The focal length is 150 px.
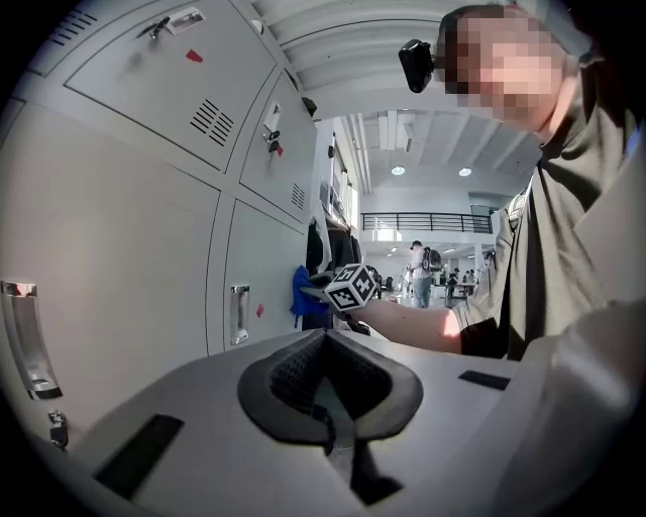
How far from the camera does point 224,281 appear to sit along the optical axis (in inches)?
8.54

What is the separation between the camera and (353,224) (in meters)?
4.815

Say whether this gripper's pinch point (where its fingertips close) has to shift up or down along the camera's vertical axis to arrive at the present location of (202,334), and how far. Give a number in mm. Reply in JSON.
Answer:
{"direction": "down", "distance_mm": 59}

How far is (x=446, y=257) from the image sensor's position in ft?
15.914

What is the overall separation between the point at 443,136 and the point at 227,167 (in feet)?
18.993

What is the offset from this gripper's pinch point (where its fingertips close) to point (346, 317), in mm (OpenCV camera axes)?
(51, 100, 258)

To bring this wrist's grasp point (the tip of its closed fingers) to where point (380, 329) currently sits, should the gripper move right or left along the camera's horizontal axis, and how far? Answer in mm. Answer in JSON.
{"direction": "right", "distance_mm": 115}

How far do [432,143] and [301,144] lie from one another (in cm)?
557.2

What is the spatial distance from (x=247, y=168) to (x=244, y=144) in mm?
47

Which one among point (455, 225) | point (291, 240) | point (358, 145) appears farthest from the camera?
point (455, 225)

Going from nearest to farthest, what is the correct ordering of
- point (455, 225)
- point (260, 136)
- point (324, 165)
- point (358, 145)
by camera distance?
point (260, 136) → point (324, 165) → point (358, 145) → point (455, 225)

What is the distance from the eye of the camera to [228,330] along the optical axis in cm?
21.9

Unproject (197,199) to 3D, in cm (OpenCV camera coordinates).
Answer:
(-17.2, -7.9, 16.6)

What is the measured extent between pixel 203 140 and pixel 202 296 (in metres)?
0.226

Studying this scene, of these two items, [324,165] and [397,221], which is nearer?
[324,165]

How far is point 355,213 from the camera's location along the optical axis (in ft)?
15.884

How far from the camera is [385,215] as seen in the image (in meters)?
5.255

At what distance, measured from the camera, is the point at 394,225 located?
5223 millimetres

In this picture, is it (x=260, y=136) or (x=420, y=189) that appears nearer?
(x=260, y=136)

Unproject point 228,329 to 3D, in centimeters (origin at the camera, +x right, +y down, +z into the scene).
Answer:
(-15.9, 12.3, 21.9)

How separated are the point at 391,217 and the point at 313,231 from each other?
504.2 centimetres

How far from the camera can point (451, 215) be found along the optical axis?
14.938 ft

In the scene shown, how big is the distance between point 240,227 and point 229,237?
30 mm

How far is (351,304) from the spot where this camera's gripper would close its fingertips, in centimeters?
20.4

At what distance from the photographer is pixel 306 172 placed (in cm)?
47.3

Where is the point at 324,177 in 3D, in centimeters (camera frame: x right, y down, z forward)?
(1.6, -108.9, 193.8)
